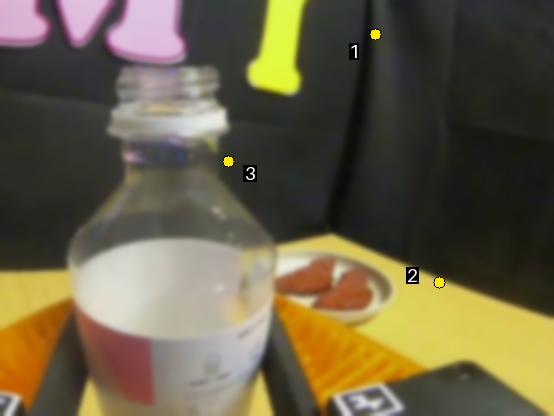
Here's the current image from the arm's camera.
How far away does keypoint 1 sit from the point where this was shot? around 41 inches
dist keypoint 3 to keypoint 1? around 26 inches
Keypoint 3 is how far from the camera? around 30 inches
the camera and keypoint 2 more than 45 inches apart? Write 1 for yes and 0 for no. 0
